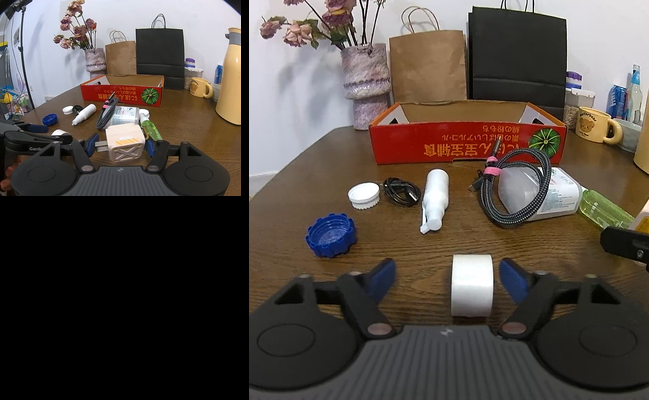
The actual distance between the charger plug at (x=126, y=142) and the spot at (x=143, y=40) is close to 22.2 inches.
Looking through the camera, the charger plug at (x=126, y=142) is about 4.3 inches away.
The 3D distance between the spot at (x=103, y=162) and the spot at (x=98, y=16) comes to 34.4 inches.
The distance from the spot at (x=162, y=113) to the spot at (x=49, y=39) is 48.3 inches.
